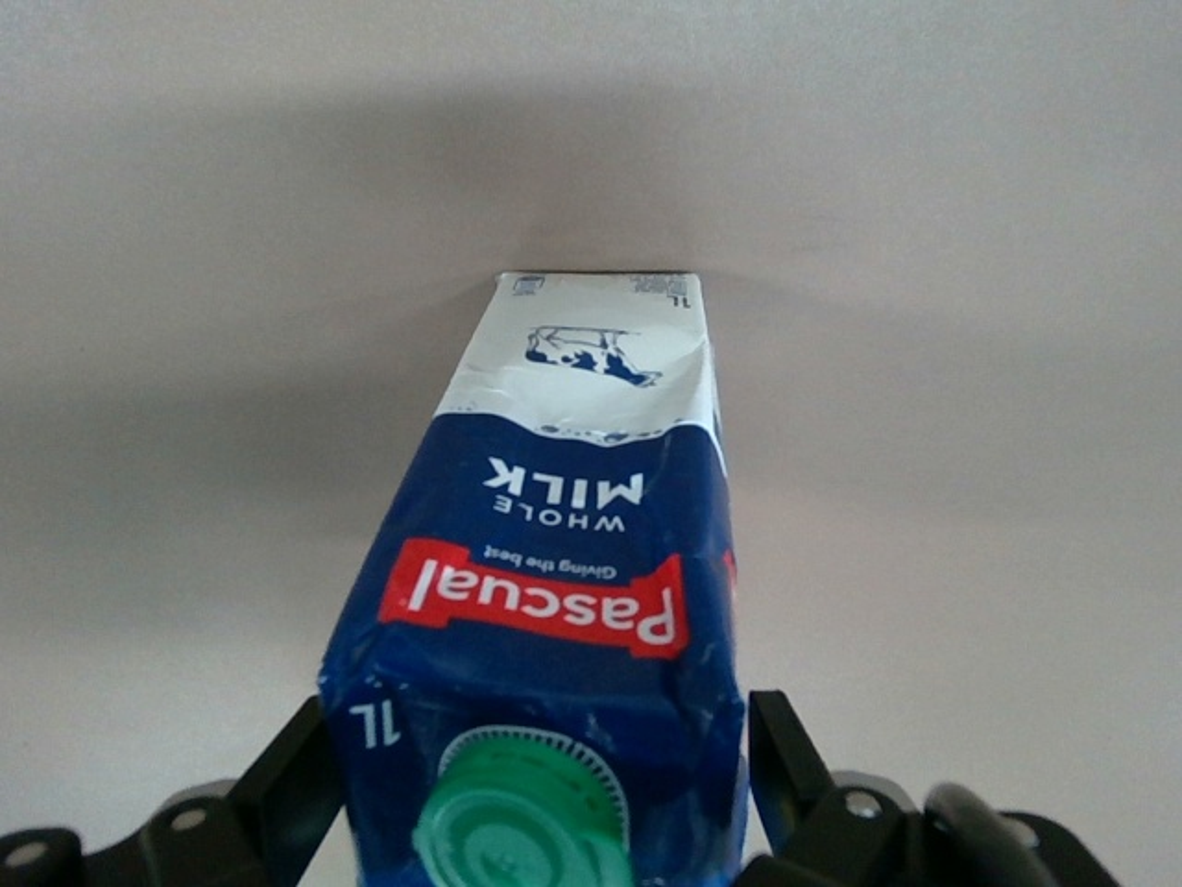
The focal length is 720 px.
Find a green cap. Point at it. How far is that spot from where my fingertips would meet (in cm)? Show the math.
Where the fingertips would meet: at (548, 706), depth ≈ 16.4 cm
Green cap: at (527, 814), depth ≈ 10.4 cm
Ahead = object depth − fingertip depth = 10.4 − 16.4 = -6.0 cm
Right of the fingertips ≈ 0.1 cm
Down from the fingertips ≈ -0.6 cm
Distance = √(ahead² + right² + down²) = √((-6.0)² + 0.1² + (-0.6)²) = 6.0 cm
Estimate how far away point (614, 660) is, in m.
0.12
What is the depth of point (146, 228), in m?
0.27
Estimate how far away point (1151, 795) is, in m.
0.41
